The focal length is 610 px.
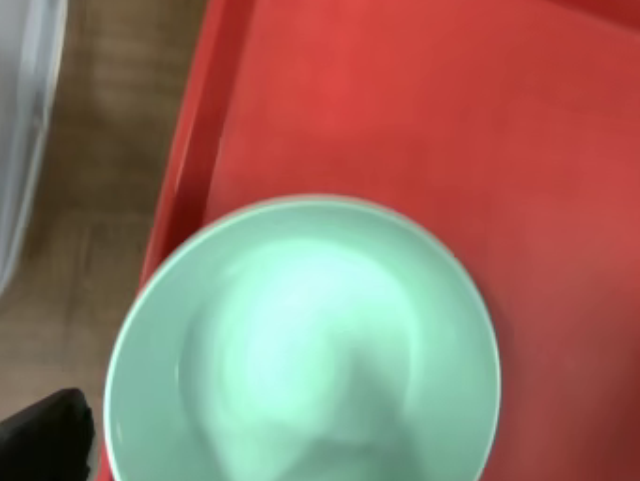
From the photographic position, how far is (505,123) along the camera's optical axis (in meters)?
0.249

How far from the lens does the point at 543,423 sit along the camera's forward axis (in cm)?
25.3

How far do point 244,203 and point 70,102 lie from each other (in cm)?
7.0

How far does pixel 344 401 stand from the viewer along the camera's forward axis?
234 mm

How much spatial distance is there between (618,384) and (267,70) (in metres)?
0.201

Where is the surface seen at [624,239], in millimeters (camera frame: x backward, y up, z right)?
(-259, 0, 136)

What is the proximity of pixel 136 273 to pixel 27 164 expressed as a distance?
0.169 ft

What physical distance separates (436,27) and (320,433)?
0.167m

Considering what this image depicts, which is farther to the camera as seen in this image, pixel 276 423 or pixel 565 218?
pixel 565 218

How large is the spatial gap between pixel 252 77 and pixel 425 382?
0.131m

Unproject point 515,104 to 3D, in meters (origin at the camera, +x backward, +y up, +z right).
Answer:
(-0.250, 0.058, 0.083)

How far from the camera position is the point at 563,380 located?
10.00 inches

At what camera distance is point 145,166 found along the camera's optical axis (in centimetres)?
22.8

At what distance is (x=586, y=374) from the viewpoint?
256 millimetres

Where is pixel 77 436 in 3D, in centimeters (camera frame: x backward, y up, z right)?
(-9.8, -2.9, -3.6)

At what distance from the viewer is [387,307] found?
23.5cm

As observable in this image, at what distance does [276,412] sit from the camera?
230 millimetres

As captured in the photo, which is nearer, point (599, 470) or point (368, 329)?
point (368, 329)

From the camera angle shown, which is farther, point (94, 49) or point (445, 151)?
point (445, 151)

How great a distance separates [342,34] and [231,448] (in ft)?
0.525

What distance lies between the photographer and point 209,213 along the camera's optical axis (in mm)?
229
